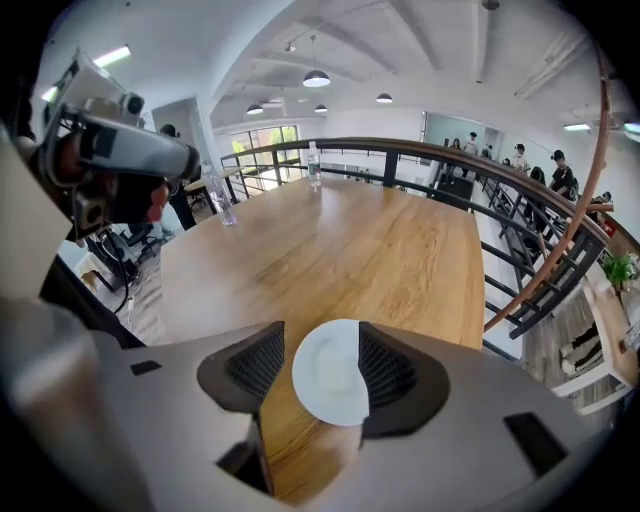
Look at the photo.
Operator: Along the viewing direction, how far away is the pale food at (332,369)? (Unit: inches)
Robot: It's about 7.6 inches away.
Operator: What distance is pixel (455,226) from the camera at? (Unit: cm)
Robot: It's roughly 41.8 centimetres from the lens.
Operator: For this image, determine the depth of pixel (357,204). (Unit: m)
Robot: About 0.577 metres.
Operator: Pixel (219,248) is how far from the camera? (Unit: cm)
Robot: Estimated at 43.8 centimetres.
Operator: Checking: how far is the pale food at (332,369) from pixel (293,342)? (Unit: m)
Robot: ~0.076 metres
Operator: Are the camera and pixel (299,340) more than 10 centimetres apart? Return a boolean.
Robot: True
